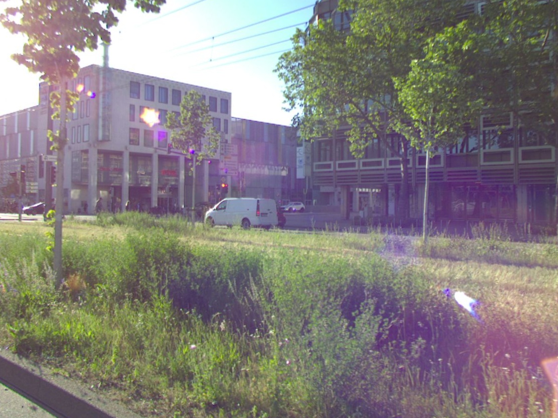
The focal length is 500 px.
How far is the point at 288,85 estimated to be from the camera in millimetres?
37024

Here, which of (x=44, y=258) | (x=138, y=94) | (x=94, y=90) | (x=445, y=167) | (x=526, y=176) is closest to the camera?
(x=44, y=258)

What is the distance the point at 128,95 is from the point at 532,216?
190 feet

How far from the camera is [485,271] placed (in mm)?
9618

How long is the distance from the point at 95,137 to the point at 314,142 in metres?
38.5

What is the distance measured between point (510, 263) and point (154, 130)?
7246cm

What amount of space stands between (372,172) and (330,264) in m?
33.5

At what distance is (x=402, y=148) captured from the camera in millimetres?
44144

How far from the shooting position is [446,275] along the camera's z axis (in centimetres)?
847

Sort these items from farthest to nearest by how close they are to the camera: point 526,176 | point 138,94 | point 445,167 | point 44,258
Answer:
point 138,94 → point 445,167 → point 526,176 → point 44,258

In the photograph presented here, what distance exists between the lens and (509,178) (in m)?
35.8

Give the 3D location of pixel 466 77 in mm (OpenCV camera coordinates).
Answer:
(5027, -3442, 13585)

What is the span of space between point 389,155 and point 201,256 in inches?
1495

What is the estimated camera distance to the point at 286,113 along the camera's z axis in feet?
127

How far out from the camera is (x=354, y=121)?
1524 inches

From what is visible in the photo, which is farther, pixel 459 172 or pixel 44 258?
pixel 459 172

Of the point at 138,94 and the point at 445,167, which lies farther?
the point at 138,94

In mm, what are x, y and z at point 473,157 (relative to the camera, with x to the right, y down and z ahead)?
(14315, -3782, 37665)

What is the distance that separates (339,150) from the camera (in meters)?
46.4

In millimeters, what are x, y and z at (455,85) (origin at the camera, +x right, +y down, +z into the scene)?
(4728, -3243, 13586)

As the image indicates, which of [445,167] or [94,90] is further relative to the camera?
[94,90]

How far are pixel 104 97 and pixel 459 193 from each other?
4955 centimetres

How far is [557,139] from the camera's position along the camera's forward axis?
33.9 m
